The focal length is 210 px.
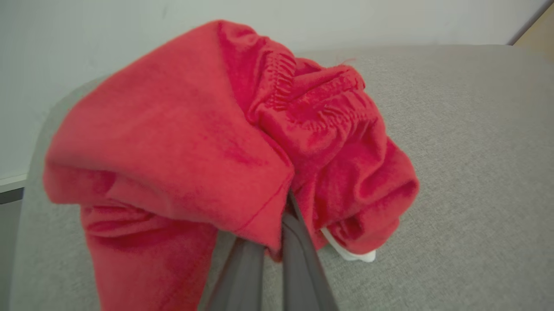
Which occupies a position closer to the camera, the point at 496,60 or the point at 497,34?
the point at 496,60

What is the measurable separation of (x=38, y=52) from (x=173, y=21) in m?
0.183

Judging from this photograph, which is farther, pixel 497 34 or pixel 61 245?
pixel 497 34

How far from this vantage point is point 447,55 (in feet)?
0.976

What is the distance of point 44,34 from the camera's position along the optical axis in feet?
0.832

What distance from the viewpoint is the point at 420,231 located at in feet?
0.465

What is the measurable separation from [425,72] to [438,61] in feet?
0.168

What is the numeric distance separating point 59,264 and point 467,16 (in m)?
0.792

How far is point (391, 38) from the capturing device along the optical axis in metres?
0.443

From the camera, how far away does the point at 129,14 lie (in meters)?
0.272

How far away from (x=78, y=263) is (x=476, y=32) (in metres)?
0.860

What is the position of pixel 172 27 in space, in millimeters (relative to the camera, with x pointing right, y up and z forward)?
(-147, 212, 304)

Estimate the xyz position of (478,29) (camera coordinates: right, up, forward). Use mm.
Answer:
(530, 365, 496)

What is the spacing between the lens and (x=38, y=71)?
283 mm

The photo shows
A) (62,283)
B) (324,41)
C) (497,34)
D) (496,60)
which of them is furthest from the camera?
(497,34)

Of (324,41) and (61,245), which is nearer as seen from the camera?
(61,245)

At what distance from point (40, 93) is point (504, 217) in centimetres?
57.6

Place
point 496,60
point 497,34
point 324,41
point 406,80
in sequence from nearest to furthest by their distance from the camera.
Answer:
1. point 406,80
2. point 496,60
3. point 324,41
4. point 497,34

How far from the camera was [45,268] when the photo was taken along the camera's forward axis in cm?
12.9

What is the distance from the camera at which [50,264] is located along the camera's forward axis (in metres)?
0.130

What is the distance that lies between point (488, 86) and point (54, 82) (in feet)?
1.982

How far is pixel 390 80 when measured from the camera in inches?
9.58

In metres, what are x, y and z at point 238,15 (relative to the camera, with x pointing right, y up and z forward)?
(-0.052, 0.242, 0.319)
